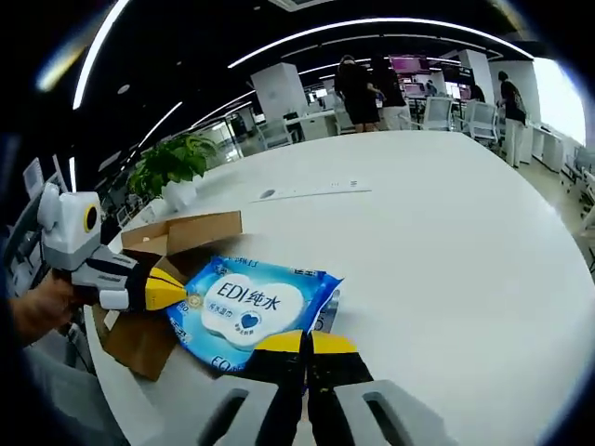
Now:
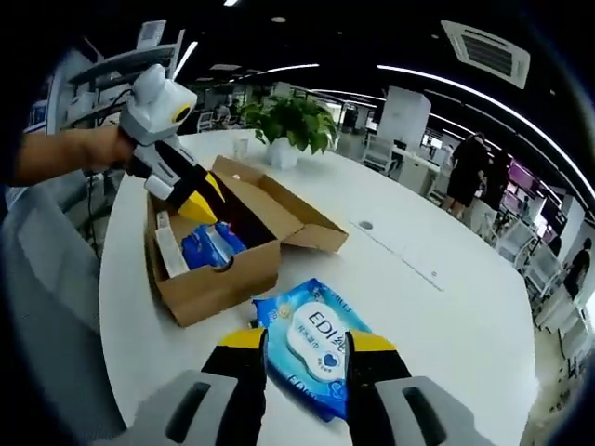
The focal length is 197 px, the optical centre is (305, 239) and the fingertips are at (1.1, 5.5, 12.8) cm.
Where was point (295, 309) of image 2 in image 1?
[204, 294]
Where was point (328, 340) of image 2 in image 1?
[241, 302]
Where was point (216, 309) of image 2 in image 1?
[169, 346]
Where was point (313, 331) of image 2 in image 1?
[224, 301]
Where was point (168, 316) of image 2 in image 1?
[144, 379]
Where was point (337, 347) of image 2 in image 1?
[254, 303]
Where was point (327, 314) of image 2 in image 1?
[236, 280]
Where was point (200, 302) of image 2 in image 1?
[145, 347]
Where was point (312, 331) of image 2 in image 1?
[223, 302]
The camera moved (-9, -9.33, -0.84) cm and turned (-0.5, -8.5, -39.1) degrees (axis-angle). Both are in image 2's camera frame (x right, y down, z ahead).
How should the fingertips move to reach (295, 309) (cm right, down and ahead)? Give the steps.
Match in image 1: (204, 294)
Lens distortion: noticeable, but triangulation still works here
With the camera's turn undone = (204, 294) rotated by (0.5, 8.5, 39.1) degrees = (226, 227)
Parallax in y = 227 − 309 = -82 px
Pixels from centre = 227 − 239 = -12 px
Depth = (focal length × move down − pixels from centre × move ahead) ÷ parallax = (197 × (-9.33) − (-12) × (-0.84)) ÷ (-82) = (-1838.01 − 10.08) ÷ (-82) = -1848.09 ÷ (-82) = 22.5 cm
Right of the camera ≈ -1.3 cm
Down from the camera ≈ 8.5 cm
Offset = (right, down, depth) − fingertips = (-1.3, 8.5, 22.5) − (1.1, 5.5, 12.8) = (-2.4, 3.0, 9.7) cm
Between the fingers? no
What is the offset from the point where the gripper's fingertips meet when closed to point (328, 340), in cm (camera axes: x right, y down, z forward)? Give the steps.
Match in image 1: (241, 302)
Lens distortion: too large to triangulate
Depth ≈ 20.1 cm
Right of the camera ≈ 2.6 cm
Down from the camera ≈ 11.5 cm
Offset = (right, down, depth) − fingertips = (2.6, 11.5, 20.1) − (1.1, 5.5, 12.8) = (1.5, 6.0, 7.3) cm
Between the fingers? no
